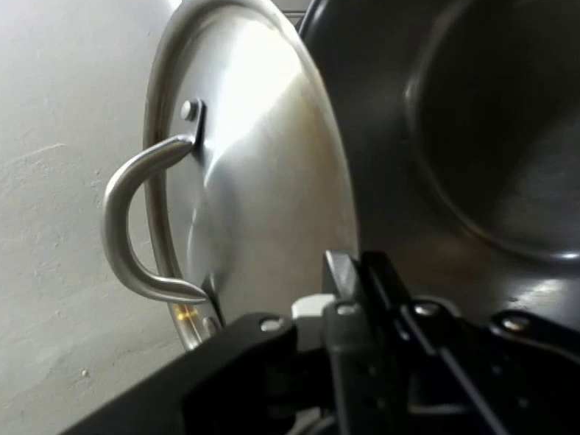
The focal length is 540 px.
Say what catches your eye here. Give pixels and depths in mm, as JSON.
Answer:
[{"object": "steel lid", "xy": [270, 154], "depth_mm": 207}, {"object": "open pot", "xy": [380, 103], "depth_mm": 322}]

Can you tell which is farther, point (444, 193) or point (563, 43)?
point (444, 193)

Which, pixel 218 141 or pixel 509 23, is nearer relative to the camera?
pixel 218 141

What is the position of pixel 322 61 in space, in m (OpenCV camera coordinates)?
(0.016, -0.079, 0.275)

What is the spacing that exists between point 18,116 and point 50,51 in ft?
0.23

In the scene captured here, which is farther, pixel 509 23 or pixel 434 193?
pixel 434 193

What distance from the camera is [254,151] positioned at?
0.704 feet

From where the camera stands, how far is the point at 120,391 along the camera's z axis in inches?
14.83

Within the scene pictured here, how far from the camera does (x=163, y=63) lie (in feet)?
0.85

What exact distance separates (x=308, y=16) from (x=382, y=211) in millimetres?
117

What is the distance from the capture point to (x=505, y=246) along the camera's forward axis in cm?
31.2

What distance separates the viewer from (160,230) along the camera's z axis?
0.29 m

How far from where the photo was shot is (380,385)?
94mm

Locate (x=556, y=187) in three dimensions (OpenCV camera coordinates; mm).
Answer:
(140, -16, 294)

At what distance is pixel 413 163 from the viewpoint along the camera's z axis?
0.34 m

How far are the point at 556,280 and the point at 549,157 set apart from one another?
0.07m

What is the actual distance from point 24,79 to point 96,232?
138 mm

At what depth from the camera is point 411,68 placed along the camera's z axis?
0.32 meters
